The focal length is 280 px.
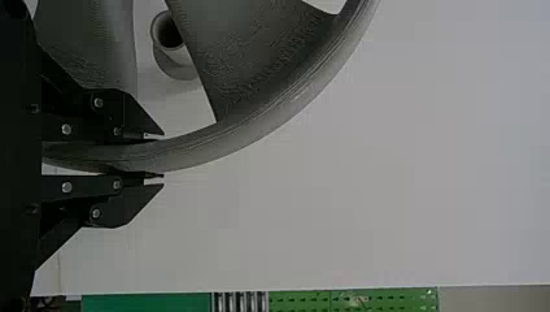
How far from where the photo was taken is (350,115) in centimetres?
37.0

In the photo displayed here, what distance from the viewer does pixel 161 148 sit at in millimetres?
121

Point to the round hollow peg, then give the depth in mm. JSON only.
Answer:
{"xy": [174, 55], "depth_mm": 256}

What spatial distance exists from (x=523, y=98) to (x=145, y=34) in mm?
509

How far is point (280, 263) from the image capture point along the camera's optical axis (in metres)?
0.37

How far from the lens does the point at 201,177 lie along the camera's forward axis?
0.37 meters

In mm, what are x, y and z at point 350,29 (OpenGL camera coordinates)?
(33, 57, -124)

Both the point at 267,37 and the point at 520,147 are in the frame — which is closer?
the point at 267,37

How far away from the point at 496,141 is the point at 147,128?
16.74 inches

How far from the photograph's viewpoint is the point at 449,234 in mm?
367

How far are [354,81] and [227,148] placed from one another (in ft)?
0.94

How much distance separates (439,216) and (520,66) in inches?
9.02

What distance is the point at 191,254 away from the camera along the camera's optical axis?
0.37 metres

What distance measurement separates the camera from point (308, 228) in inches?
14.49

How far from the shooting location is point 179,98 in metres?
0.37

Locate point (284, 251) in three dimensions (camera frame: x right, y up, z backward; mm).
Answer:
(11, -122, -368)

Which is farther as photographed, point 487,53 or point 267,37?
point 487,53
